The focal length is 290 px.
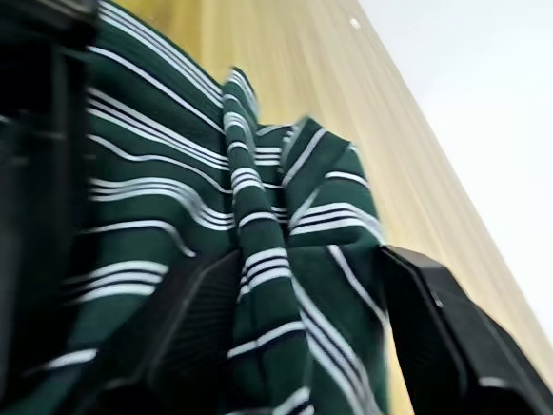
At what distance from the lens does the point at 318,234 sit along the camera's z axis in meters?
0.110

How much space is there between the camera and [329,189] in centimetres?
12.1

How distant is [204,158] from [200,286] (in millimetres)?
82

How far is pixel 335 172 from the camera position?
125mm

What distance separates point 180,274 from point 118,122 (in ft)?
0.239

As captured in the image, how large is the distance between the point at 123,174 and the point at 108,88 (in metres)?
0.041

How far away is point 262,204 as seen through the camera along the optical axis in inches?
4.31

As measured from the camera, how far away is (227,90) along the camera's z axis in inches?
6.88

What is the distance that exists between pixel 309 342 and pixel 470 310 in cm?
4.2

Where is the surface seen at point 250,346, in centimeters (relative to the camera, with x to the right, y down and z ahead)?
(-0.7, 3.9, 7.9)

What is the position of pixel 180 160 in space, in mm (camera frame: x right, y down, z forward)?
(-39, -19, 122)

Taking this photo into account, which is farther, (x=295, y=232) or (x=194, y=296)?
(x=295, y=232)

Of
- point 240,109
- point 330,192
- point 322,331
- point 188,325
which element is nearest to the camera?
point 188,325

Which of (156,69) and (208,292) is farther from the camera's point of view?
(156,69)

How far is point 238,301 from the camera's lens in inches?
3.52

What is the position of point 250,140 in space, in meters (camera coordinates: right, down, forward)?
(-0.013, -0.035, 0.155)

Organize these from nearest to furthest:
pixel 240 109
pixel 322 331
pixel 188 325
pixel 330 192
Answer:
pixel 188 325, pixel 322 331, pixel 330 192, pixel 240 109

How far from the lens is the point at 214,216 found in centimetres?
12.0

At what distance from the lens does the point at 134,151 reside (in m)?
0.112

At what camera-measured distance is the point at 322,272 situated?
95 millimetres

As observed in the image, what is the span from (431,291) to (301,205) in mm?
67

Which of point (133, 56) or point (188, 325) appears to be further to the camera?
point (133, 56)
